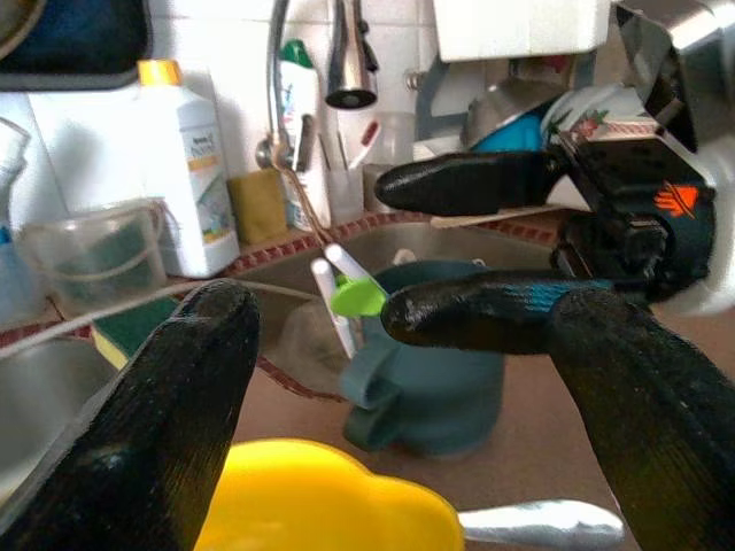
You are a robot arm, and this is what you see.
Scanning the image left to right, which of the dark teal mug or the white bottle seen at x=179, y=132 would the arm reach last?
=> the dark teal mug
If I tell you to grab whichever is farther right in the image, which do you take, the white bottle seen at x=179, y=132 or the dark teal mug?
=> the dark teal mug
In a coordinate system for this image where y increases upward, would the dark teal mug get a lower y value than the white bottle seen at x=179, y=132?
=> yes
